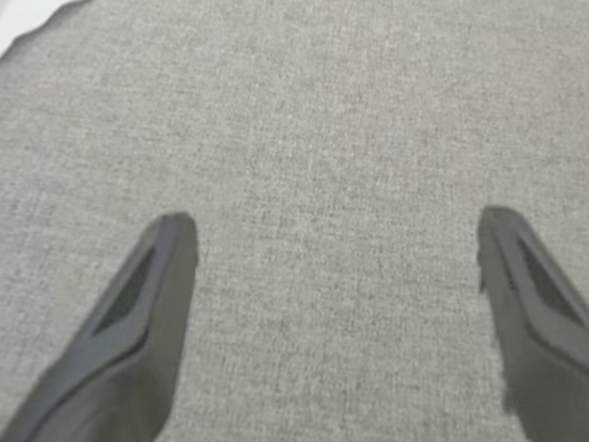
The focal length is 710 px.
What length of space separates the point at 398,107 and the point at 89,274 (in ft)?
0.356

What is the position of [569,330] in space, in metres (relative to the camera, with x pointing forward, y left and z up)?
(0.080, -0.031, -0.012)

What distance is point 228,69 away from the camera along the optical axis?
234 mm

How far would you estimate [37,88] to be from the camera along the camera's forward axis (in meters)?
0.222

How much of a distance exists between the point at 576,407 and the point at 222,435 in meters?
0.101

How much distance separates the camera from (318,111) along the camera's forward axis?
0.736 feet

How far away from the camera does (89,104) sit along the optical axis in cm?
21.9

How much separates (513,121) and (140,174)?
0.392ft

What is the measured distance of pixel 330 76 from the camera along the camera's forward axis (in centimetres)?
23.5

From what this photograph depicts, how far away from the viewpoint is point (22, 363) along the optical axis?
16.8cm

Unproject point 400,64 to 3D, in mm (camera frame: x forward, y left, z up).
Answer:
(243, -37, 54)

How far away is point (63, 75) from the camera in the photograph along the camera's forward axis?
8.94 inches

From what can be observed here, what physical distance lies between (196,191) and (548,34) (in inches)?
6.02

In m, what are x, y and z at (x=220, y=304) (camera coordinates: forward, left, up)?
(0.180, 0.018, -0.020)

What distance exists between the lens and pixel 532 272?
0.090 m

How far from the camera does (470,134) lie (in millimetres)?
223
